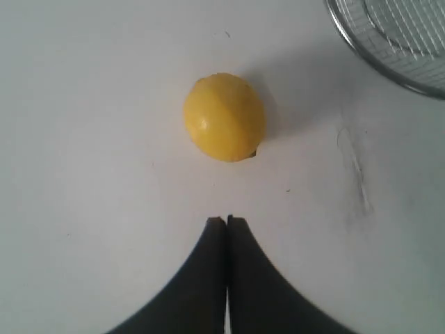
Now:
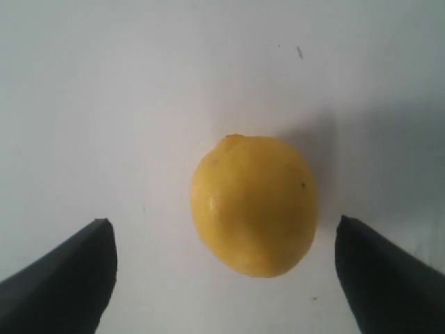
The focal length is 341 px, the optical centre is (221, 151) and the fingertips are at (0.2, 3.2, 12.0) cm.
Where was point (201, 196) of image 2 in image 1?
[192, 109]
